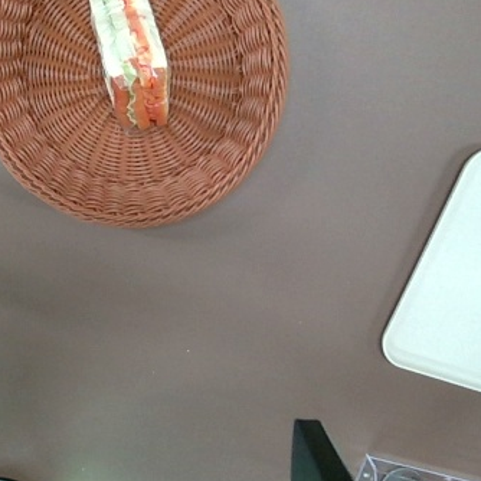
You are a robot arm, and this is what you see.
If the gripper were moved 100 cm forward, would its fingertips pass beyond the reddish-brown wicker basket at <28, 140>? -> yep
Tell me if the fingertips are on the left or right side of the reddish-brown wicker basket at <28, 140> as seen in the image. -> right
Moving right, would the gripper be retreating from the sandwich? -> yep
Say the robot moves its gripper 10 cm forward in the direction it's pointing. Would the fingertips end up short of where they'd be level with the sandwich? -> yep
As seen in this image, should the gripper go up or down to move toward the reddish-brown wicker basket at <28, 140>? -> up
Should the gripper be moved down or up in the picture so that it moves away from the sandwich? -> down
